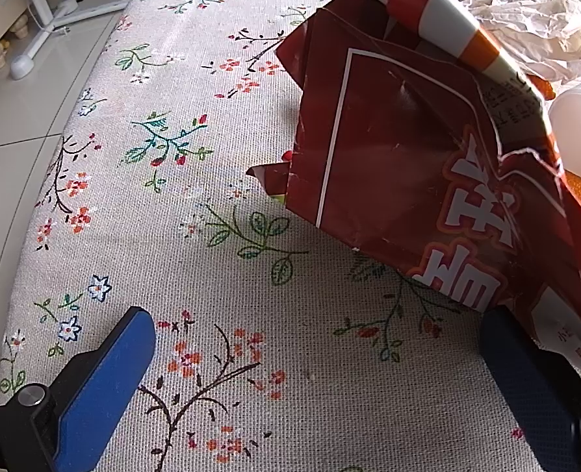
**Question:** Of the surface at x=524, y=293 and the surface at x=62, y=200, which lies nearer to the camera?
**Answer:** surface at x=524, y=293

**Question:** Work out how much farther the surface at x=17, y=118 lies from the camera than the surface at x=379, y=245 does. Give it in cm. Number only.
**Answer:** 76.9

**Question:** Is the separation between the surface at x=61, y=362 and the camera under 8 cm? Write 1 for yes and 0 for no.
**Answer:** 0

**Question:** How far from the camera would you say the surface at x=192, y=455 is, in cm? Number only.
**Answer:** 10.0

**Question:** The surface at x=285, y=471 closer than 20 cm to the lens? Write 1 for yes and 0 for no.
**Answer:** 1

